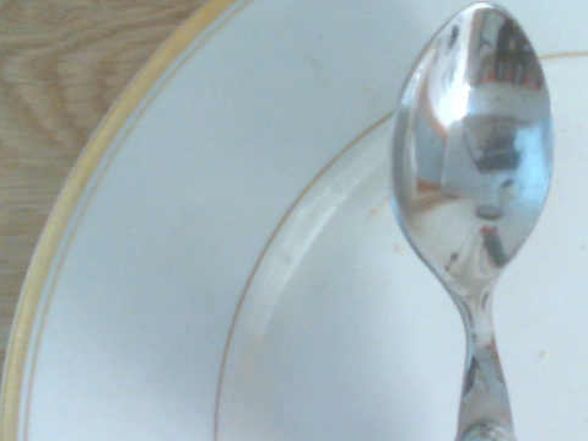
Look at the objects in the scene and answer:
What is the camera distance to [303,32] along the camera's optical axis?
0.167m

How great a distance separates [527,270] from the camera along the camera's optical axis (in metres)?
0.171

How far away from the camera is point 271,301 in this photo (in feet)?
0.557

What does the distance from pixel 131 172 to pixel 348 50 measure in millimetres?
55

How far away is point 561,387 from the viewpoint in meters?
0.168

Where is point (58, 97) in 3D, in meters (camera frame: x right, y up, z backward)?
(-0.055, 0.029, -0.177)

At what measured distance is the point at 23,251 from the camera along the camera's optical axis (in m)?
0.176

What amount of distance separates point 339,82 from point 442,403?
0.076 metres

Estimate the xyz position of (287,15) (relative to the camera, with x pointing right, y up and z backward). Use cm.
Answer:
(-0.1, 4.6, -16.7)

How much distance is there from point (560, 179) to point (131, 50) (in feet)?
0.343

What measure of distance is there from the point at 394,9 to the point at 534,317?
0.253 feet

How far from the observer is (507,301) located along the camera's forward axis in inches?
6.69

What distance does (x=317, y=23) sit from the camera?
0.167 metres

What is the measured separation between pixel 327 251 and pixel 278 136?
2.8 centimetres

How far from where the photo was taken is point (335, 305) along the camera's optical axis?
0.170 metres

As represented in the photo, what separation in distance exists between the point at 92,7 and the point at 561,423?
144 mm

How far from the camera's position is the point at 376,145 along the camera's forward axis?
17.0cm

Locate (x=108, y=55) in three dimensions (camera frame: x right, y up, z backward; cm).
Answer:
(-4.3, 3.8, -17.7)
